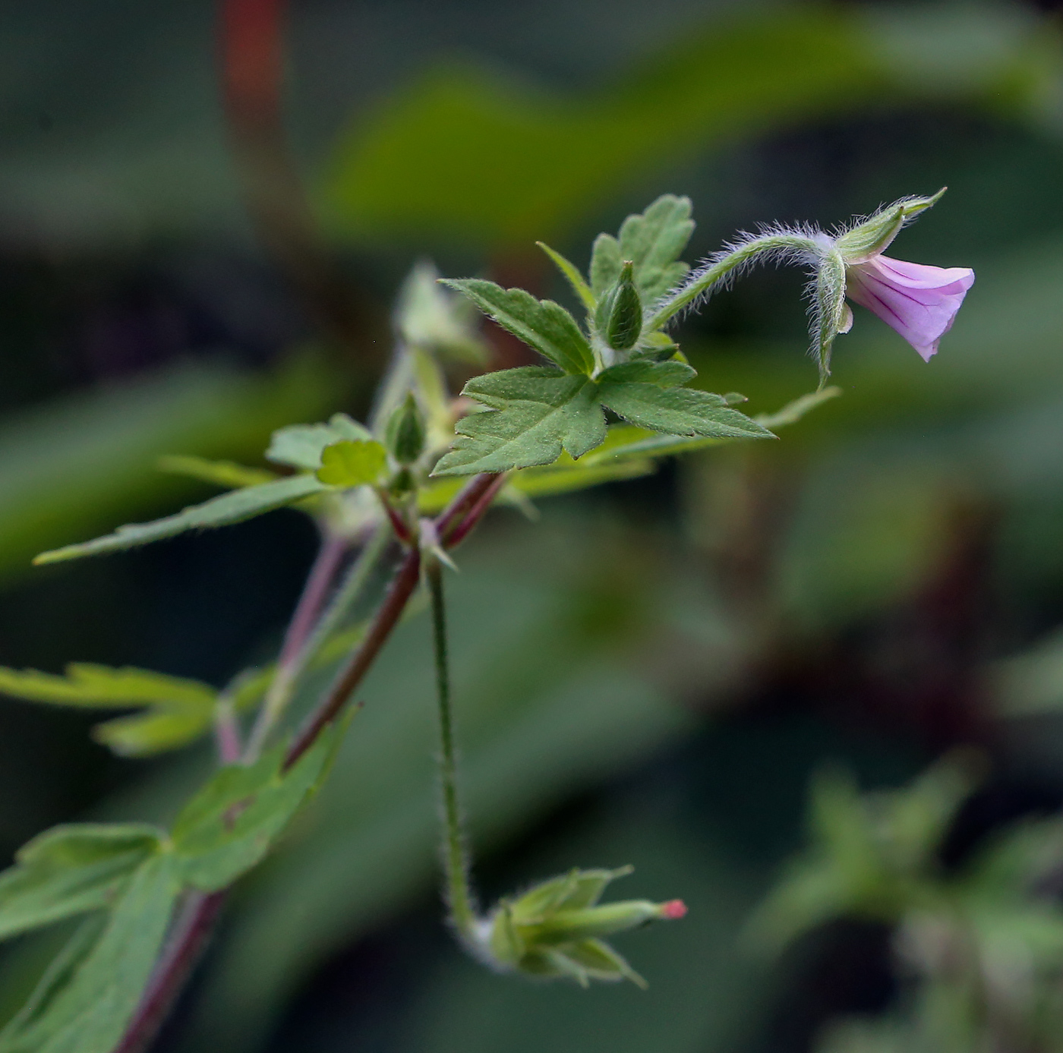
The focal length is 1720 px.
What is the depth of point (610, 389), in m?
0.130
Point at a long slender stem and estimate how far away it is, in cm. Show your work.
Position in the image: (449, 766)
Opposite edges: (433, 559), (462, 935)
Size in pixels = sqrt((462 - 433)**2 + (935 - 559)**2) = 377 px
Real size ~ 3.1 cm
Depth = focal length * real size / size in pixels = 1720 * 3.1 / 377 = 14.1 cm
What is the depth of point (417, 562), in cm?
14.0
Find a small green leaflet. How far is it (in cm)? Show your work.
Position in the image: (197, 518)
Opposite edges: (35, 562), (324, 483)
Size in pixels = sqrt((324 - 35)**2 + (562 - 483)**2) = 300 px
Real size ~ 2.3 cm
Depth = focal length * real size / size in pixels = 1720 * 2.3 / 300 = 13.2 cm
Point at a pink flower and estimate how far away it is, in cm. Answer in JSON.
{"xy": [910, 297], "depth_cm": 12.8}
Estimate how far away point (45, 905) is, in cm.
14.7
